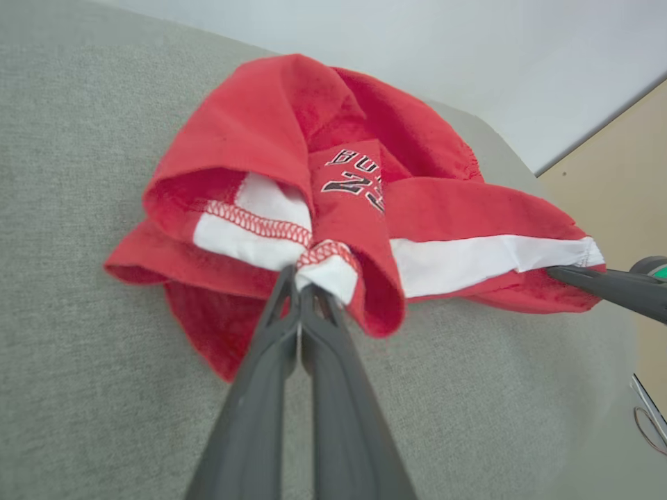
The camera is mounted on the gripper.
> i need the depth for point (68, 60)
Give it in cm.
Approximately 18.0 cm
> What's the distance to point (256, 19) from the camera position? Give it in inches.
Approximately 18.2 in
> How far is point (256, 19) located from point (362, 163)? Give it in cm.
Approximately 42.3 cm
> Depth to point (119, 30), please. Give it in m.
Approximately 0.226 m
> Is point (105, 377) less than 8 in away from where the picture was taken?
Yep
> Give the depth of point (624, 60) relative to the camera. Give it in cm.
Approximately 94.6 cm
